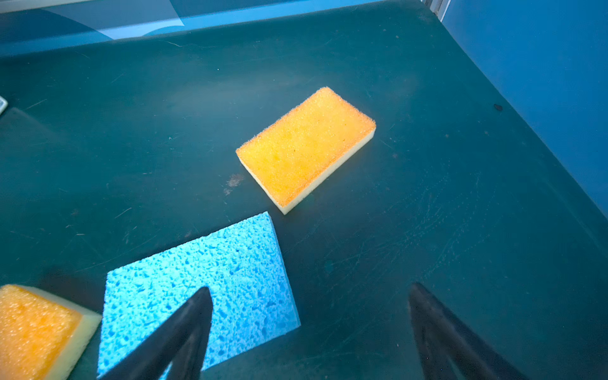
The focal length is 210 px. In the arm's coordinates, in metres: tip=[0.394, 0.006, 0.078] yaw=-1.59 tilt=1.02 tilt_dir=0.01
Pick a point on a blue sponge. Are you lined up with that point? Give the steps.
Blue sponge: pixel (233, 262)
Where the gripper would land if lowered vertically: (308, 302)
Offset right in the image ≈ -0.052 m
Offset up in the image ≈ 0.023 m
Image right, in the arm's axes = (cos(yaw), sin(yaw)) = (cos(-1.59), sin(-1.59)) = (-0.019, -1.000)
Image up, in the arm's axes = (-sin(yaw), cos(yaw)) = (1.000, -0.019)
Move = offset right × image right + offset up × image up = -0.052 × (-0.019, -1.000) + 0.023 × (1.000, -0.019) = (0.024, 0.052) m
Target = tip + move = (0.394, 0.006) + (0.024, 0.052) = (0.418, 0.058) m
Length of the move = √(0.024² + 0.052²) = 0.057 m
Lined up (within 0.02 m)? 0.057 ≥ 0.02, so no
